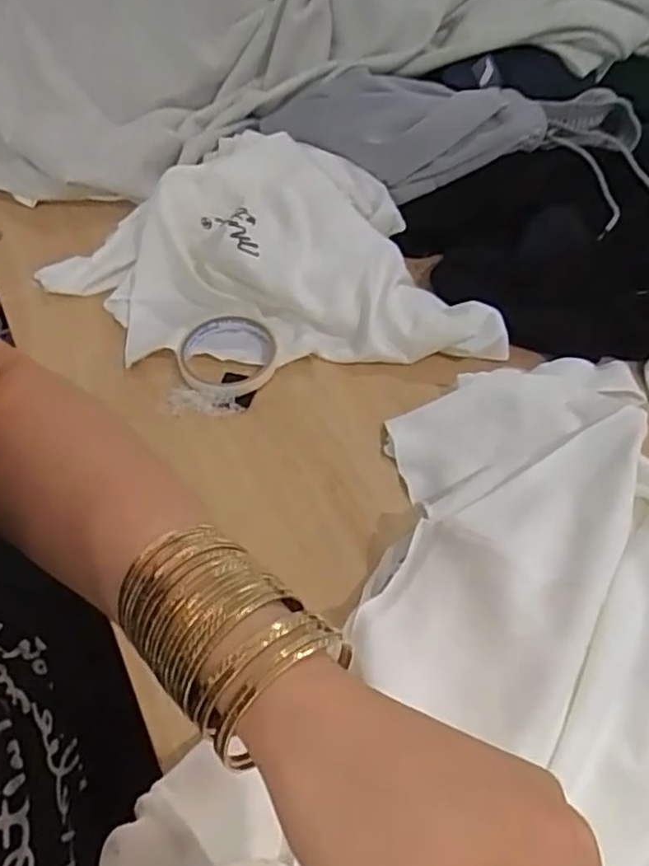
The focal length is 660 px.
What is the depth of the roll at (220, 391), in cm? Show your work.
Opposite edges: (176, 358), (276, 358)
Actual size ≈ 8.8 cm
Size in the image = 276 - 176 = 100 px
Distance = focal length · actual size / size in the image = 660 · 8.8 / 100 = 58.1 cm
